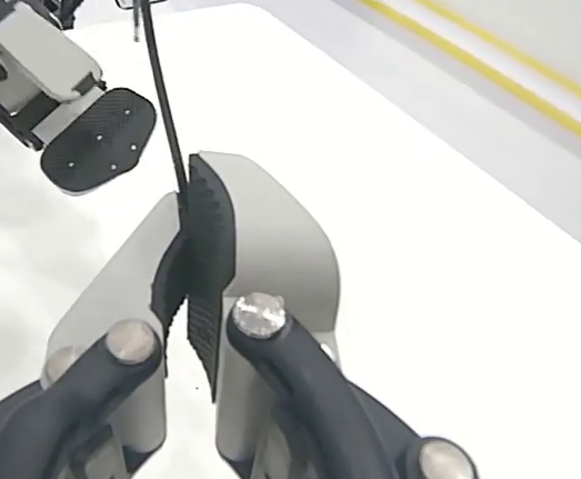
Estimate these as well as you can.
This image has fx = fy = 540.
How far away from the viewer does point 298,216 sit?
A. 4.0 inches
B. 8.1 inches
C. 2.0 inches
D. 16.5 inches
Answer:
A. 4.0 inches
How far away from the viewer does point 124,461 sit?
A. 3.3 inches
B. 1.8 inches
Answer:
A. 3.3 inches
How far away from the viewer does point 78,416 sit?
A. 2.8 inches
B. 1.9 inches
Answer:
A. 2.8 inches
